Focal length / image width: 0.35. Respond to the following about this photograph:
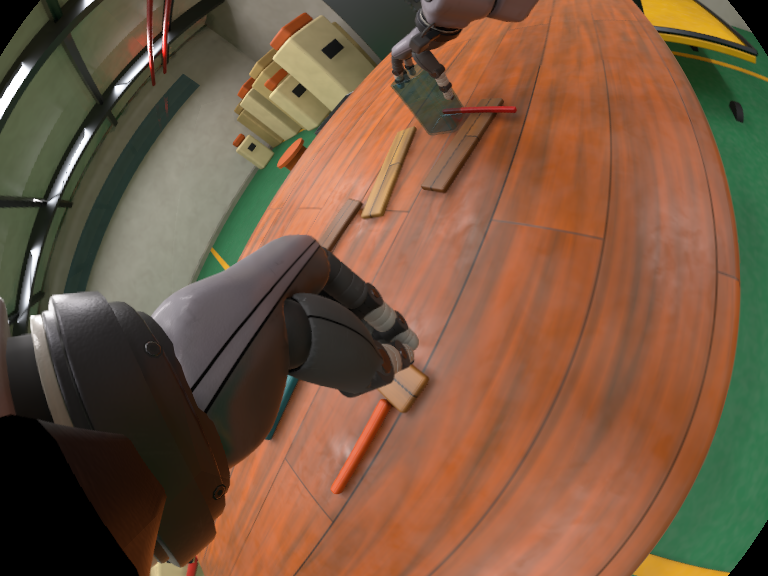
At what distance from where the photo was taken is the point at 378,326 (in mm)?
155

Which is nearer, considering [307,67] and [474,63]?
[474,63]

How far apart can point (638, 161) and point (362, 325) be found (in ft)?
1.22

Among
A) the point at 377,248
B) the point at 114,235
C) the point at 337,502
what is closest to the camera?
the point at 337,502

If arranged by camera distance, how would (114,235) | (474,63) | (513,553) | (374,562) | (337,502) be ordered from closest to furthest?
1. (513,553)
2. (374,562)
3. (337,502)
4. (474,63)
5. (114,235)

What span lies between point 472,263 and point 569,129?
10.12 inches

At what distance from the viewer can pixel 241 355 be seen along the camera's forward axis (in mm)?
51

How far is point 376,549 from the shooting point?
21.1cm

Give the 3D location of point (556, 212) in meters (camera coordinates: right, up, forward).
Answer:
(0.196, 0.086, 0.255)

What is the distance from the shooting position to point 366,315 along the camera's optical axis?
0.497 feet

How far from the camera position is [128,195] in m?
4.14

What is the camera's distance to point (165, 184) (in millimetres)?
4755

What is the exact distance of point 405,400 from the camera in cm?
27.3

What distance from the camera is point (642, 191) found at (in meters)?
0.19

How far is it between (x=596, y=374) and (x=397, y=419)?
0.21 metres

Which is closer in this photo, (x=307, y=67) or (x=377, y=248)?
(x=377, y=248)

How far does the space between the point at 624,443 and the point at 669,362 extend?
0.258 ft

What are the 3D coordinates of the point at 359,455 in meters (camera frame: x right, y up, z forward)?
(-0.029, -0.197, 0.275)

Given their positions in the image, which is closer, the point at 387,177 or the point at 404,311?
the point at 404,311

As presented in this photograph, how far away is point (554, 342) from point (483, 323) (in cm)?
7.8

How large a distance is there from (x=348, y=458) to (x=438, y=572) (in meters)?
0.18

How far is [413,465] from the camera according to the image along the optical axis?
0.796 ft

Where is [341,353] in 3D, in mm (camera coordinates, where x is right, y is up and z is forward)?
(-13, -21, 83)
